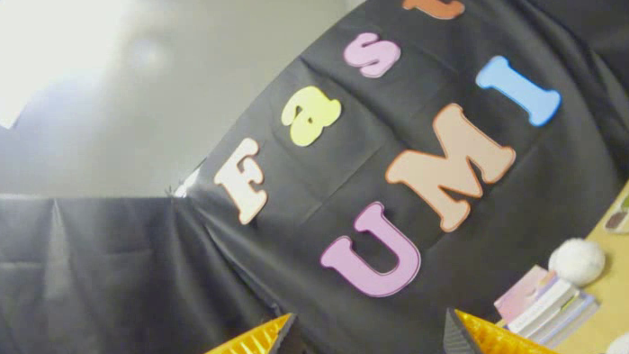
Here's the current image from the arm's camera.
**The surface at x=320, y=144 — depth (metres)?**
1.136 m

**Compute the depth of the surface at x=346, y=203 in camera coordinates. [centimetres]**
104.7 cm

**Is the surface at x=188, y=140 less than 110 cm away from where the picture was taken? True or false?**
false

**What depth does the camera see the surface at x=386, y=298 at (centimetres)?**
92.9 cm

